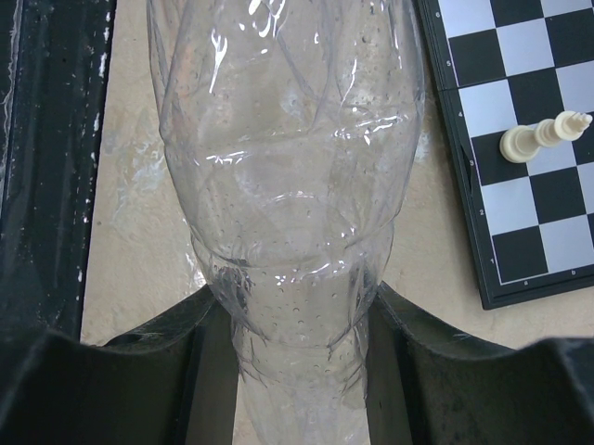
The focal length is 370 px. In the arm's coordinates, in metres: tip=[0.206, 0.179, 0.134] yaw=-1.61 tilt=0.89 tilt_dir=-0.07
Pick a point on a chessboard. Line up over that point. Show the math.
Chessboard: at (512, 60)
Spot straight below the gripper: (300, 272)
Offset right in the image ≈ 0.154 m
Offset up in the image ≈ 0.138 m
Image right, in the arm's axes = (cos(yaw), sin(yaw)) = (cos(-1.61), sin(-1.61)) = (-0.039, -0.999)
Image up, in the arm's axes = (-sin(yaw), cos(yaw)) = (0.999, -0.039)
Move = offset right × image right + offset up × image up = 0.154 × (-0.039, -0.999) + 0.138 × (0.999, -0.039) = (0.132, -0.159) m
Target = tip + move = (0.206, 0.179) + (0.132, -0.159) = (0.338, 0.020) m
Length of the move = √(0.132² + (-0.159)²) = 0.207 m
Lined up to begin with (within 0.02 m)? 0.207 ≥ 0.02, so no
